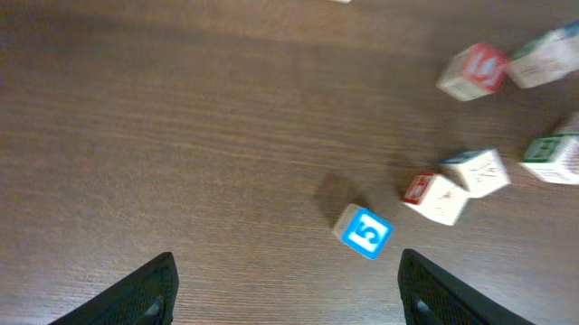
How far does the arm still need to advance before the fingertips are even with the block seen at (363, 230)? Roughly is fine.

Roughly 10 cm ahead of the tips.

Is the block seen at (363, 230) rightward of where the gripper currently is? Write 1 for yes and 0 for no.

1

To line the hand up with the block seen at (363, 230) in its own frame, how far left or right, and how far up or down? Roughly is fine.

It's 6 cm right and 7 cm down in the gripper's frame.

